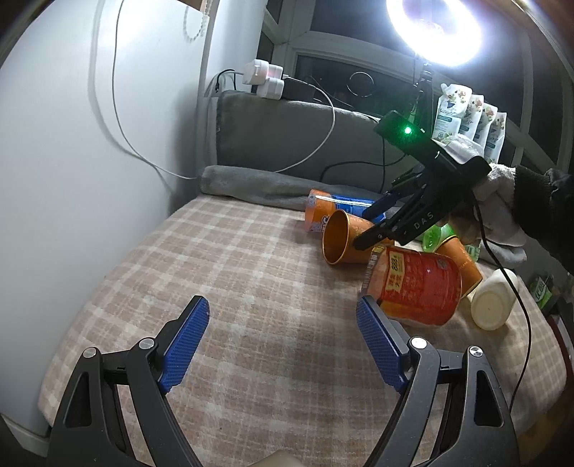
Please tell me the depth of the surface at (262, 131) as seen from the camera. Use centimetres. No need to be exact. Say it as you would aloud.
thirty-nine centimetres
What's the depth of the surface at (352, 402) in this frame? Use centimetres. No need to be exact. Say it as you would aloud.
fourteen centimetres
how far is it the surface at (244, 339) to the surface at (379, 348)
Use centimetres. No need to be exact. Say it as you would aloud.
thirteen centimetres
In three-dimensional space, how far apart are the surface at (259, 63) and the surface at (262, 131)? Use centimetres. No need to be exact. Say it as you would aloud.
fourteen centimetres
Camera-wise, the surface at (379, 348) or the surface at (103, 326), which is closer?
the surface at (379, 348)
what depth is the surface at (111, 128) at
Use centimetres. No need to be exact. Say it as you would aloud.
twenty centimetres
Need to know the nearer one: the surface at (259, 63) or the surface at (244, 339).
the surface at (244, 339)
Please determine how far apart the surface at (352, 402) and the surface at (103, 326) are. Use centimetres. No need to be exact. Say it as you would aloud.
twenty-four centimetres
